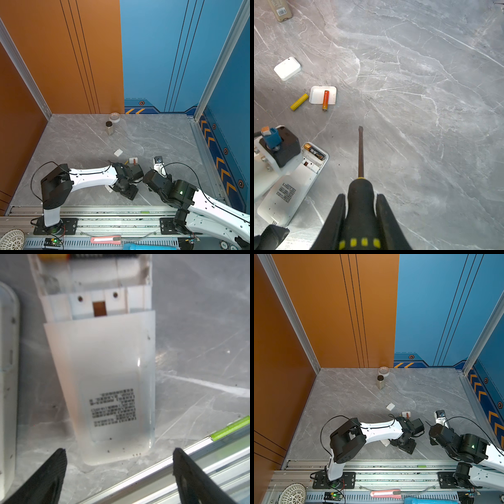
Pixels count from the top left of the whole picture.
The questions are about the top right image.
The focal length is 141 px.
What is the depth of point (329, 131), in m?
0.284
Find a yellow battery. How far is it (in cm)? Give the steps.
Location: (299, 102)
Opposite edges: (291, 109), (307, 95)
Size in the image = sqrt((307 - 291)^2 + (109 - 95)^2) = 21 px
Actual size ≈ 4.3 cm
Distance = focal length * actual size / size in the image = 141 * 4.3 / 21 = 28.9 cm
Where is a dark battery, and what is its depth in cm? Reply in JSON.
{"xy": [314, 152], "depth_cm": 26.0}
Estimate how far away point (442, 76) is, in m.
0.328
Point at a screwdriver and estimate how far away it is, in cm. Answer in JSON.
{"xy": [360, 151], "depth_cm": 14.7}
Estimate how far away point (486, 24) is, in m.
0.385
